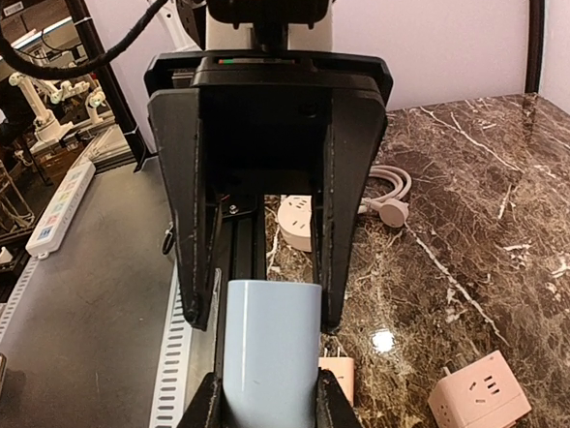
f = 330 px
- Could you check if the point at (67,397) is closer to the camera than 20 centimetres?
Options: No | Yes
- No
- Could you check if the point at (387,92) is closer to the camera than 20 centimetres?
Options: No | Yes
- Yes
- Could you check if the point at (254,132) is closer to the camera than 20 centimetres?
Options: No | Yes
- Yes
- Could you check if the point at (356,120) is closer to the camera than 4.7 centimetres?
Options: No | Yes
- No
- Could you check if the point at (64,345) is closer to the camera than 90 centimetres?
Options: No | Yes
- Yes
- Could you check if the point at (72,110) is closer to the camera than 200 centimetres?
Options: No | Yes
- Yes
